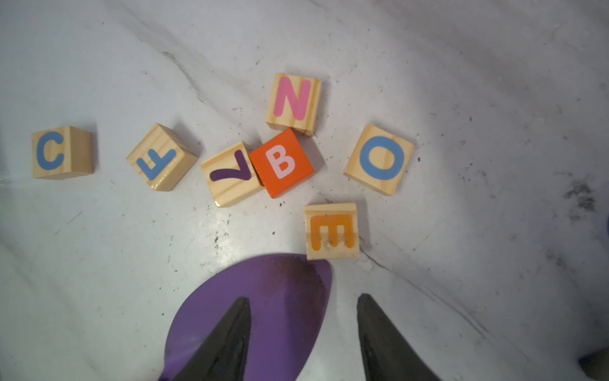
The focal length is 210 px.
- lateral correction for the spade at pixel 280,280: 13 millimeters to the left
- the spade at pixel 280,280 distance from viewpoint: 124 millimeters
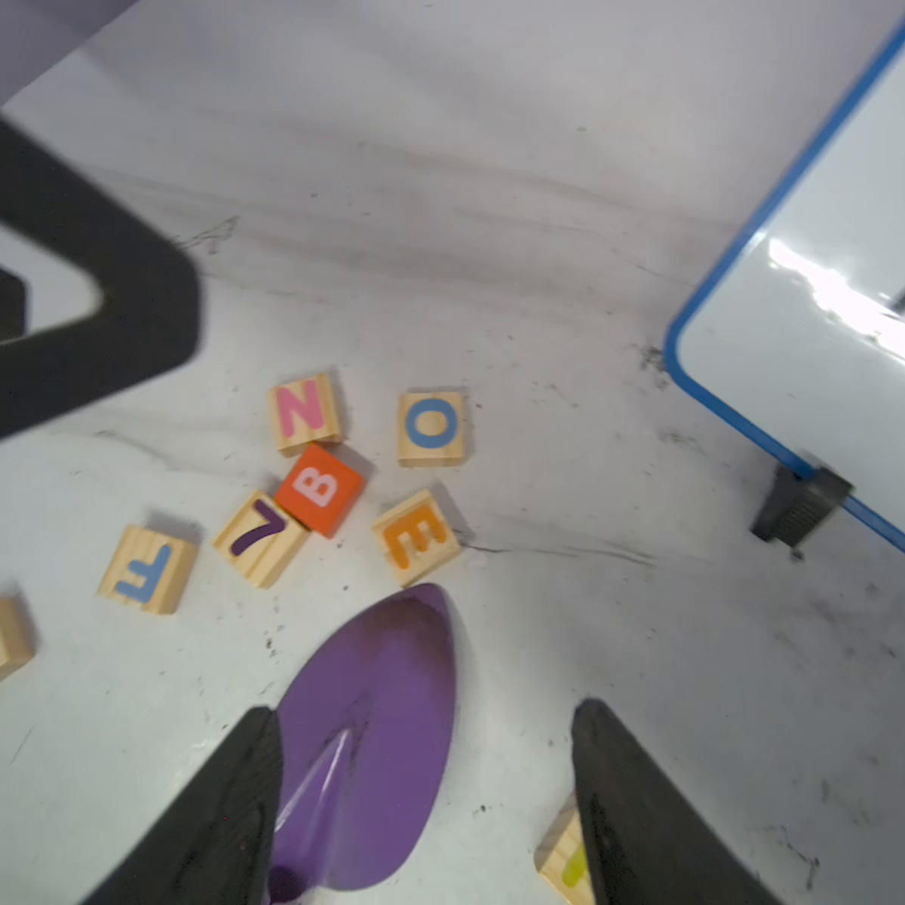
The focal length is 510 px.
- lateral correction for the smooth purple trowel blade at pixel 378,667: 18 millimeters to the left
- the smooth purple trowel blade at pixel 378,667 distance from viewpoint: 198 millimeters
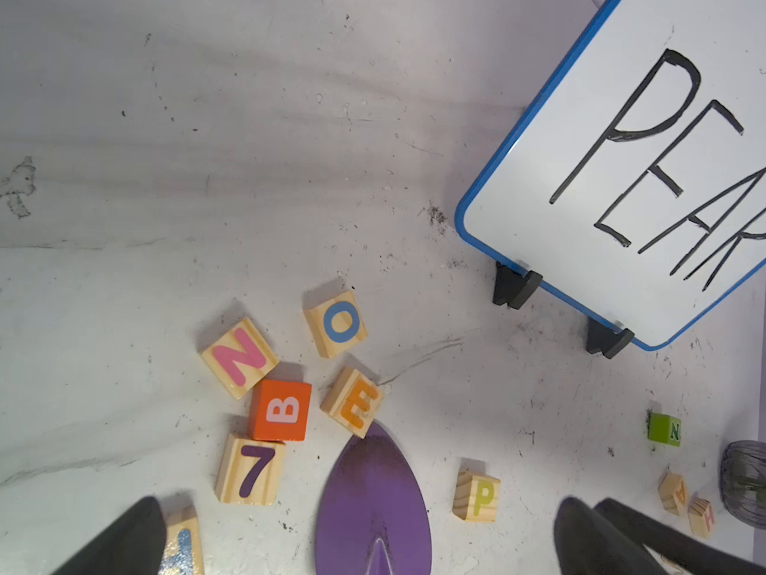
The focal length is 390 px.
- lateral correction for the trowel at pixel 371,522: 4 millimeters to the right
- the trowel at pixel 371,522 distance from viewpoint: 228 millimeters
